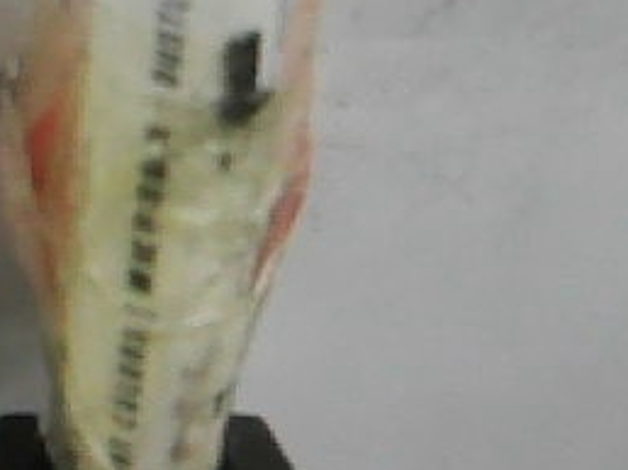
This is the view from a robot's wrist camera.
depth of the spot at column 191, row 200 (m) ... 0.09
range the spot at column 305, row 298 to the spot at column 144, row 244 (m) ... 0.05
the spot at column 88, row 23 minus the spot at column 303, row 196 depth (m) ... -0.04
